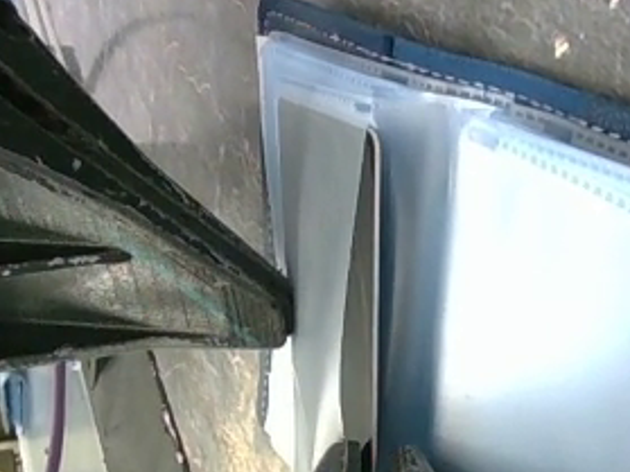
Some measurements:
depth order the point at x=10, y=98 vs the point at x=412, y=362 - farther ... The point at x=10, y=98.
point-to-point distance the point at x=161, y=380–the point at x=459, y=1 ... 0.236 m.
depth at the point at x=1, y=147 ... 0.164 m.
